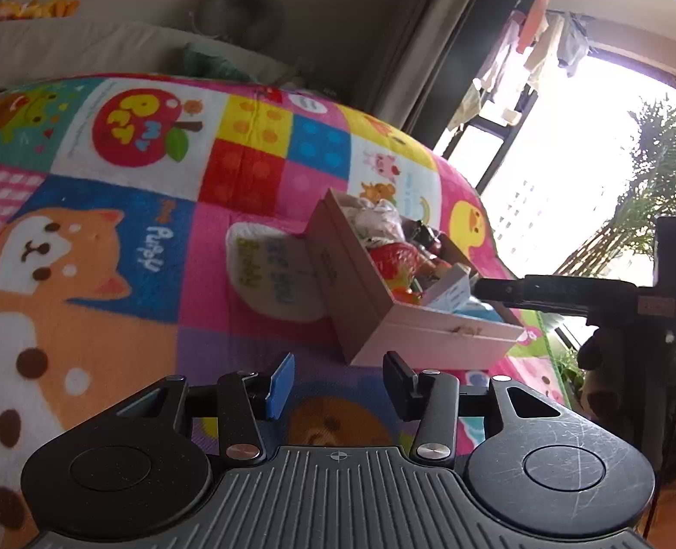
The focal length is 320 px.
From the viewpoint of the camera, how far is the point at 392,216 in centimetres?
36.2

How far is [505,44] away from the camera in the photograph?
1619mm

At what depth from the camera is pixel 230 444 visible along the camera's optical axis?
6.2 cm

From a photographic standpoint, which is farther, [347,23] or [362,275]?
[347,23]

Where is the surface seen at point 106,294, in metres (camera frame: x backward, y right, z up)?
(-0.185, -0.164, -0.013)

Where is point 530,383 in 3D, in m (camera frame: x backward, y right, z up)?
(-0.366, 0.262, -0.147)

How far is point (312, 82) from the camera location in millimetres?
975

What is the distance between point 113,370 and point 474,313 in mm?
312

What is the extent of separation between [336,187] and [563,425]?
42.6 cm

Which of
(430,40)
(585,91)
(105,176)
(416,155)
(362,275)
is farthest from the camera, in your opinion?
(585,91)

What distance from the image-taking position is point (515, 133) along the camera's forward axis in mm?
2308

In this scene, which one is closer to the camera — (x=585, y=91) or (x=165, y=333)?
(x=165, y=333)

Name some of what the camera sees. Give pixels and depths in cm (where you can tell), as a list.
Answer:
- bright window (574, 167)
- box (427, 340): 25.5 cm

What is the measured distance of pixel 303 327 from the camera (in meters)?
0.263

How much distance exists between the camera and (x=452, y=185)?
23.43 inches

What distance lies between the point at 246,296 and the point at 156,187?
0.630 feet

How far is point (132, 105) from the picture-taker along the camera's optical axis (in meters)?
0.311

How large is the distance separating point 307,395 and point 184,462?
0.163 meters
